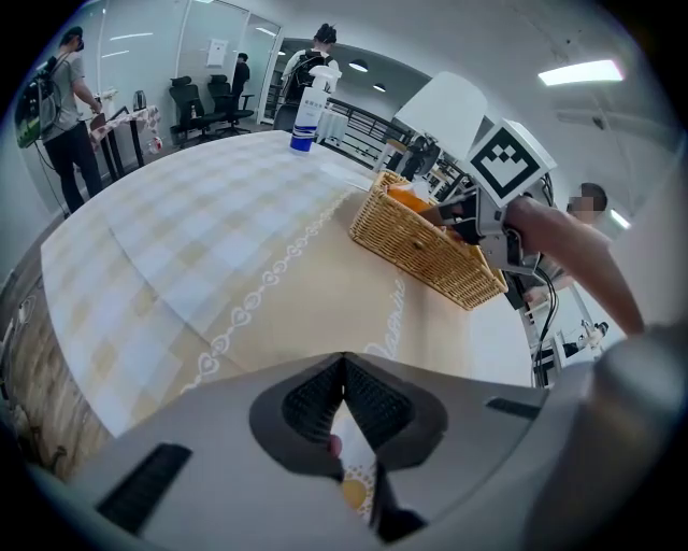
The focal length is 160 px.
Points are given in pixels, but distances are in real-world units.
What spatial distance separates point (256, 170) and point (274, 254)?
0.230m

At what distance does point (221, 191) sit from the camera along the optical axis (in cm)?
21.0

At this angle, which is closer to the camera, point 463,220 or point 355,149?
point 463,220

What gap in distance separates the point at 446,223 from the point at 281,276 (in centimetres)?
22.7

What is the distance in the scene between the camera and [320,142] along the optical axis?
7.620ft

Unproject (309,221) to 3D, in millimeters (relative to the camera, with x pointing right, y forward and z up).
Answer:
(-54, 245, 84)

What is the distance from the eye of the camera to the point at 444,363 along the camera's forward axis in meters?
0.192

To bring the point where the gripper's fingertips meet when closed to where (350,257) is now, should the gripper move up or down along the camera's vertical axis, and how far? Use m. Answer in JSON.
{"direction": "up", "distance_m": 0.078}

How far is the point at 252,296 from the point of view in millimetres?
149

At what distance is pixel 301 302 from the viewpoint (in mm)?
167

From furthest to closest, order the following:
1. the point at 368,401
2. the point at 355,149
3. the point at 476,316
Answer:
1. the point at 355,149
2. the point at 476,316
3. the point at 368,401

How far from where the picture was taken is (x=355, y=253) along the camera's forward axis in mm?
243

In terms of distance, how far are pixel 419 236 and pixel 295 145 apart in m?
0.414

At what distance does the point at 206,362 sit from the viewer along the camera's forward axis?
0.332 ft

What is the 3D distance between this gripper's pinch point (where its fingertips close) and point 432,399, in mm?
66

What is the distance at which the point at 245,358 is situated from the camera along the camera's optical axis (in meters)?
0.117

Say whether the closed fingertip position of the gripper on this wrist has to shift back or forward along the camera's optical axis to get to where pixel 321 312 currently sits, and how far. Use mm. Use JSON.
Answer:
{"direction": "forward", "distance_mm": 60}

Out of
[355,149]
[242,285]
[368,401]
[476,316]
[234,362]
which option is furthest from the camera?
[355,149]

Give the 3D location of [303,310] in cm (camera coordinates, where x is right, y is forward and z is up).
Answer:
(-4.1, 16.3, -3.7)

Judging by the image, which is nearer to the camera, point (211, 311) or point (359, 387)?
point (359, 387)

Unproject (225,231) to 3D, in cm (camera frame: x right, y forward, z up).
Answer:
(-14.9, 17.5, 5.4)

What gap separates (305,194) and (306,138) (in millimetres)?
228

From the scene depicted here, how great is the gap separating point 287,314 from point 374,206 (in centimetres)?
17.4

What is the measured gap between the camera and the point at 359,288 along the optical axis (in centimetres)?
20.8

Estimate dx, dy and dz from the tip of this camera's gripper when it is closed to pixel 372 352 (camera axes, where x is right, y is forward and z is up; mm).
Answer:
(23, 55, -31)
